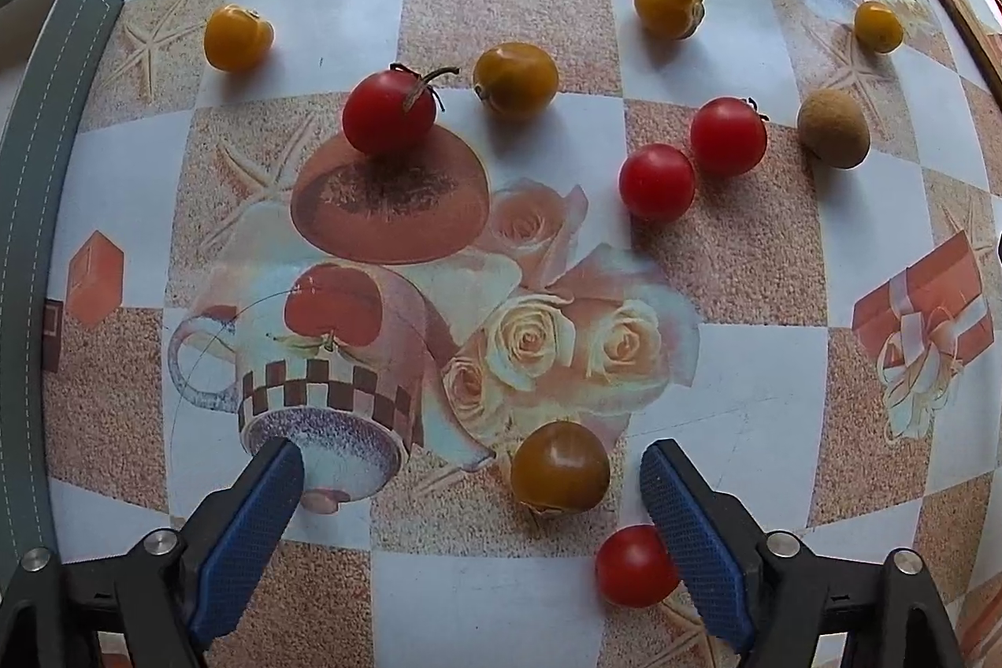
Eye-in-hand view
### Distance from the yellow-brown tomato at (559, 466) to the tablecloth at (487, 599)? Report lengths in inches. Reply in plain English.
Roughly 1.9 inches.

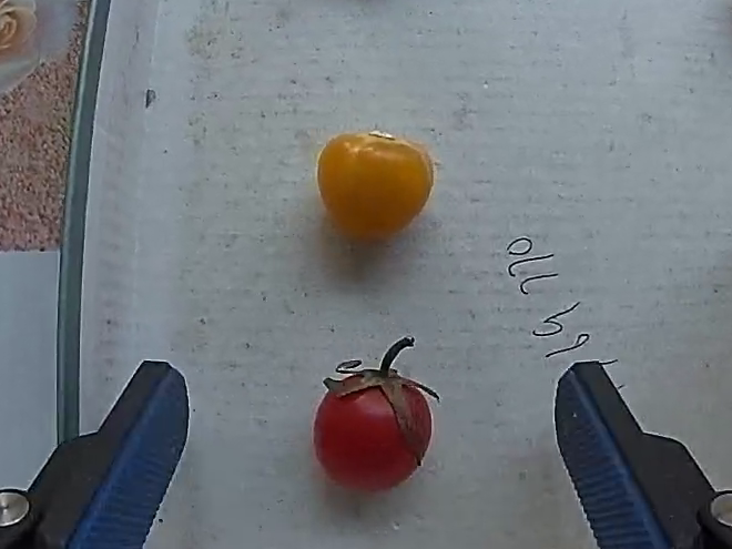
### Distance from the red cherry tomato at (374, 429) to the yellow tomato at (374, 184)? Report lengths in inches. Reply in plain English.
Roughly 1.8 inches.

